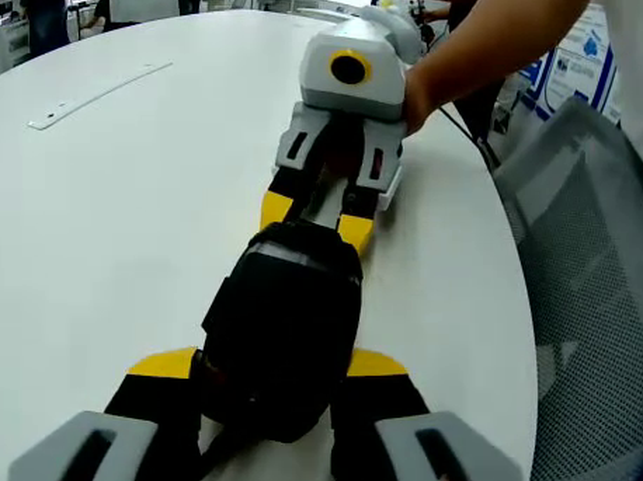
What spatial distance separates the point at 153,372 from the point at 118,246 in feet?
0.398

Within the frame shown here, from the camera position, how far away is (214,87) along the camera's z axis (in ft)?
1.209

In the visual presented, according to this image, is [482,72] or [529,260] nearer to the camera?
[482,72]

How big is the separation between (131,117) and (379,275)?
1.049 ft

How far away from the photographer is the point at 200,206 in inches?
8.16

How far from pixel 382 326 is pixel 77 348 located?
7.11 inches

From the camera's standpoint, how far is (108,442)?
4.6 cm

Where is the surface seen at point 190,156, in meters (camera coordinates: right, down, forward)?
(-0.120, -0.077, 0.246)

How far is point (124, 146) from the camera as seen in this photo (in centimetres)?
23.6

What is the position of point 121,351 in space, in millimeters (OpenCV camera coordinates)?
(-103, 62, 124)

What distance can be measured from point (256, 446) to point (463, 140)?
0.497 meters

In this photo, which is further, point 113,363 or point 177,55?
point 177,55

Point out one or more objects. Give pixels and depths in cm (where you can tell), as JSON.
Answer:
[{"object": "case", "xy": [280, 323], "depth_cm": 7.9}, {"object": "grey mesh chair", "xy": [601, 296]}]

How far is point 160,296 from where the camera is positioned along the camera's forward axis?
0.153m

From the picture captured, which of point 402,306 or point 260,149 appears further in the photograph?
point 260,149

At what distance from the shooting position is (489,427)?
0.461ft

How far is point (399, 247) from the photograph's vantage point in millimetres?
229

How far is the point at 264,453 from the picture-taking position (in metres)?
0.113
